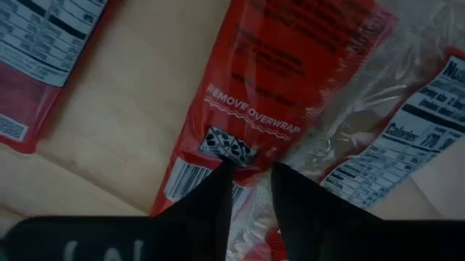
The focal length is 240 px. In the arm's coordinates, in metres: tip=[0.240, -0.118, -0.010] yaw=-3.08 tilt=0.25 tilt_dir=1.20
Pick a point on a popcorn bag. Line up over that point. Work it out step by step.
Popcorn bag: pixel (291, 80)
Going straight down, the gripper lands at: (255, 173)
Offset right in the image ≈ 0.011 m
Offset up in the image ≈ 0.045 m
Image right, in the arm's axes = (cos(yaw), sin(yaw)) = (cos(-3.08), sin(-3.08)) = (-0.998, -0.062)
Image up, in the arm's axes = (-sin(yaw), cos(yaw)) = (0.062, -0.998)
Move = offset right × image right + offset up × image up = 0.011 × (-0.998, -0.062) + 0.045 × (0.062, -0.998) = (-0.008, -0.046) m
New position = tip + move = (0.240, -0.118) + (-0.008, -0.046) = (0.232, -0.164) m
Length of the move = √((-0.008)² + (-0.046)²) = 0.047 m
Lined up before the move (within 0.02 m)? 0.047 ≥ 0.02, so no
